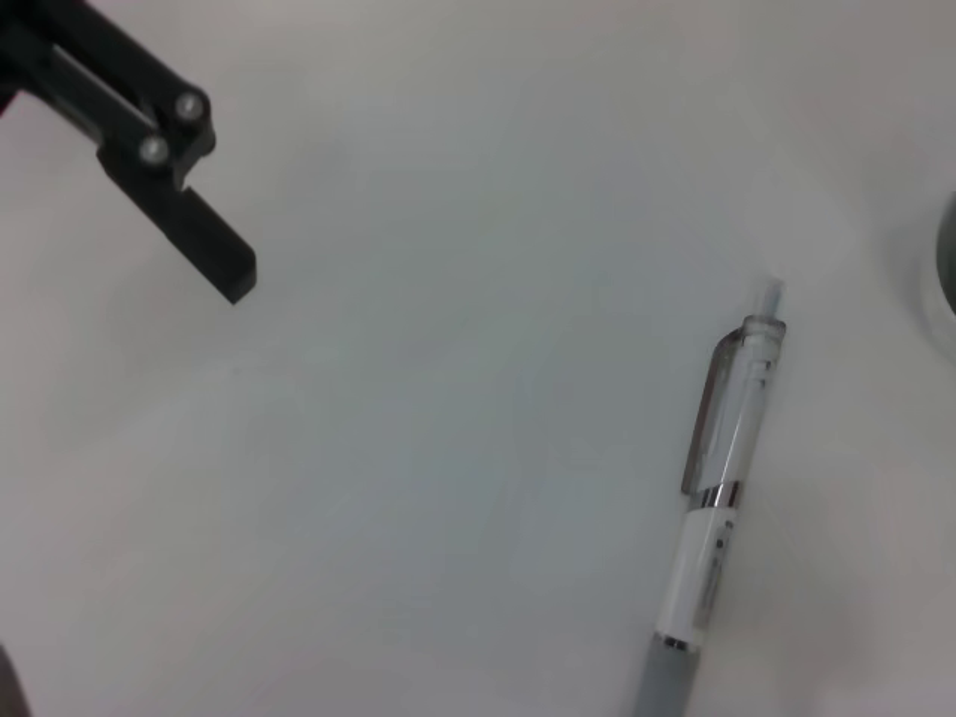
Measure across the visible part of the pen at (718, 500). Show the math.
Physical size ~ 1.3 cm
Opposite edges: (683, 491), (738, 506)
Apparent size = sqrt((738 - 683)**2 + (506 - 491)**2) = 57 px
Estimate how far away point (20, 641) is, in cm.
26.3
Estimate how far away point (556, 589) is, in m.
0.231
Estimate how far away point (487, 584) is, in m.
0.235
